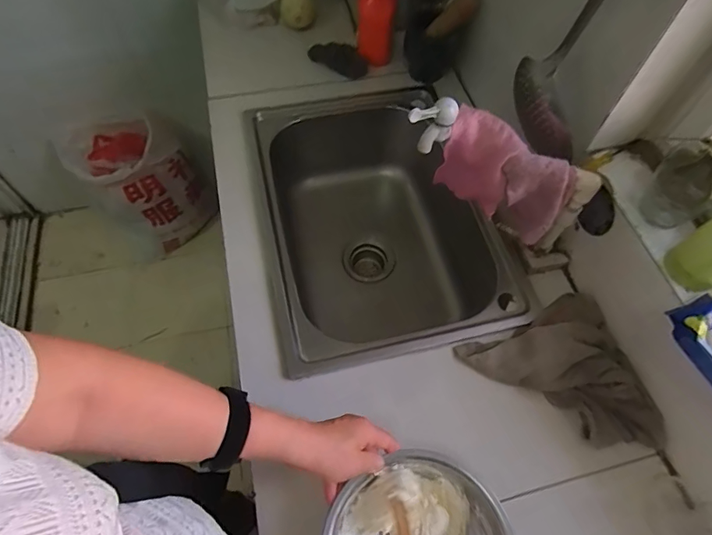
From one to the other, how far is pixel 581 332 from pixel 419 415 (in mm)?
256

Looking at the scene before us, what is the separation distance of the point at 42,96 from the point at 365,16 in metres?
1.146

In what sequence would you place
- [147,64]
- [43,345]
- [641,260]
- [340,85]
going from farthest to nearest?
[147,64] > [340,85] > [641,260] > [43,345]

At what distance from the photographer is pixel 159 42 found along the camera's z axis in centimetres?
144.5

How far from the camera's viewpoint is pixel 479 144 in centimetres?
61.6

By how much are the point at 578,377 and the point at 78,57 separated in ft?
5.402

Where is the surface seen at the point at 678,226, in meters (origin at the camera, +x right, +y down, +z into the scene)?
(0.416, -0.052, 0.564)

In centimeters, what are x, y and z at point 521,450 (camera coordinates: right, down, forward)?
(21.7, 23.9, 57.6)

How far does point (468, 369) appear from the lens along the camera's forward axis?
24.63 inches

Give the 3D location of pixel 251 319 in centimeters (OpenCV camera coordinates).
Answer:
(-16.0, 7.9, 67.4)

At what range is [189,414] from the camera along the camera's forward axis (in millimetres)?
373

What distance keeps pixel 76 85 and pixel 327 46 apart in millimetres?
1015

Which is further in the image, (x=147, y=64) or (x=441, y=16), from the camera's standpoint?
(x=147, y=64)

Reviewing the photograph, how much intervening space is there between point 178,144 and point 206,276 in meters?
0.456

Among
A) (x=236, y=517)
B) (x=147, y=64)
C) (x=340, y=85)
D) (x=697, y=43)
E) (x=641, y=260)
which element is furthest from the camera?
(x=147, y=64)

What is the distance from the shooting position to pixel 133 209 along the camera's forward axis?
144.9 centimetres

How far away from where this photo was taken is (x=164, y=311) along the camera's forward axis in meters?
1.574

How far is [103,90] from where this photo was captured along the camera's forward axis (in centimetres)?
152.3

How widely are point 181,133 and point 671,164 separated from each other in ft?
4.610

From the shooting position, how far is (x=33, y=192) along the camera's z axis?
1.643m

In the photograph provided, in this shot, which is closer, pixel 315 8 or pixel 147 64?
pixel 315 8

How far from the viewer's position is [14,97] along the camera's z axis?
140.8cm

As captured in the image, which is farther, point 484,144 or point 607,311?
point 607,311
